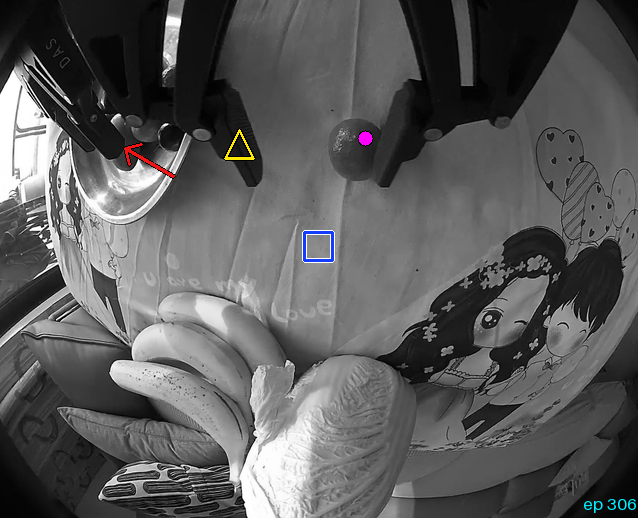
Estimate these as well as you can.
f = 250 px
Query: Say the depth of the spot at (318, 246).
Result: approximately 0.174 metres
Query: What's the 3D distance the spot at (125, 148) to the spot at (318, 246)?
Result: approximately 0.191 metres
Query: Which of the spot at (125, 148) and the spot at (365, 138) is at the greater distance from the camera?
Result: the spot at (125, 148)
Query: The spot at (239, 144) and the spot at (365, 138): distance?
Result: approximately 0.072 metres
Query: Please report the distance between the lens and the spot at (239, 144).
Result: approximately 0.080 metres
